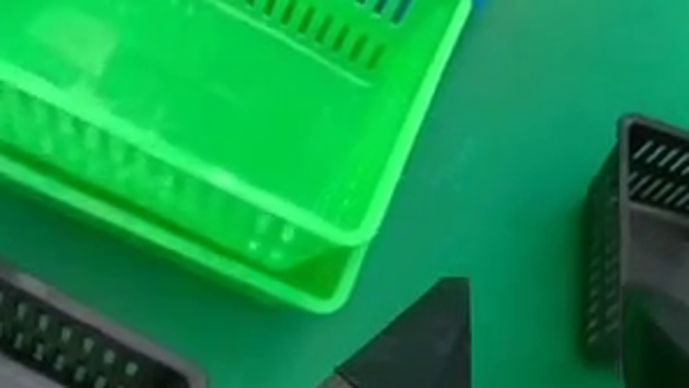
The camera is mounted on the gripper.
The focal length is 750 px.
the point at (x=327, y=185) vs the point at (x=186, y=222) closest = point at (x=186, y=222)
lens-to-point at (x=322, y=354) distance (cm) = 29.1
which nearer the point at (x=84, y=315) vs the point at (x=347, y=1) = point at (x=84, y=315)
